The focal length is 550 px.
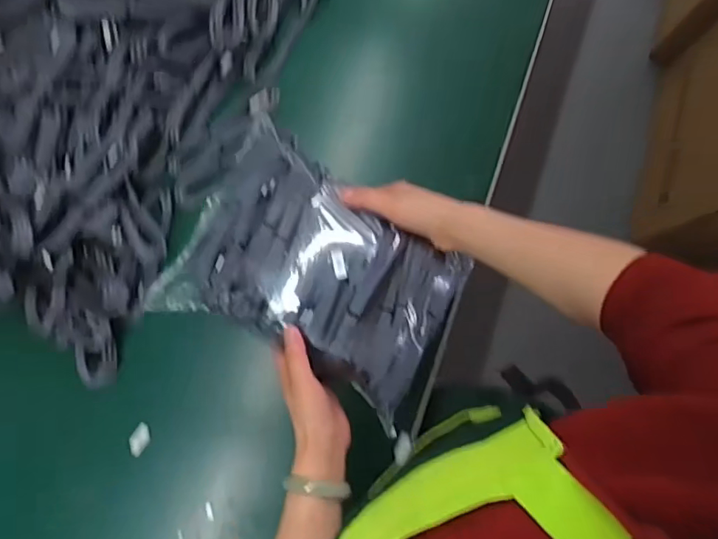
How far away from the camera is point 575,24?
5.345 ft

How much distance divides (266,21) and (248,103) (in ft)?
0.341

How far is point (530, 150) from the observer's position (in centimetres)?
167.5

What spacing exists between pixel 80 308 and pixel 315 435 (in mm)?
310

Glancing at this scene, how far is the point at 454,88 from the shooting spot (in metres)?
1.595

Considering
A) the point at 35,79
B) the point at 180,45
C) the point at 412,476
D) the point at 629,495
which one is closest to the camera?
the point at 629,495

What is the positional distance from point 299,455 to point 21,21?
537 millimetres

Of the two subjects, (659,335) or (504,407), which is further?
(504,407)

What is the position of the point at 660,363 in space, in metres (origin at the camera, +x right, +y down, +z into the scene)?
(0.181, 0.056, 0.330)

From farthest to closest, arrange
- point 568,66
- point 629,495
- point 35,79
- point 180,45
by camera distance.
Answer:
point 568,66 > point 180,45 > point 35,79 > point 629,495

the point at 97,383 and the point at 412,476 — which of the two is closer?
the point at 412,476

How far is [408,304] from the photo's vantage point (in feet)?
1.713

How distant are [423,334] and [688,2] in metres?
1.337

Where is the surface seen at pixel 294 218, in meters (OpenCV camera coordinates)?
(-0.061, -0.049, 0.524)

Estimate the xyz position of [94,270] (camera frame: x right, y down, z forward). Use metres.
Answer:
(-0.300, 0.001, 0.625)

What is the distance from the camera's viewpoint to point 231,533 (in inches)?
24.36

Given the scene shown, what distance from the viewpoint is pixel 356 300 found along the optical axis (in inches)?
20.77

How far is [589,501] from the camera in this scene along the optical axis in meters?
0.237

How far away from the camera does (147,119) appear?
0.653 m

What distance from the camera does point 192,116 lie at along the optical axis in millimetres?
671

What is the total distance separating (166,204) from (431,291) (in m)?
0.340

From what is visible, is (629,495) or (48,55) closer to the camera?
(629,495)

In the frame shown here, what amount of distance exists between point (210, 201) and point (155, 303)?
0.121 meters
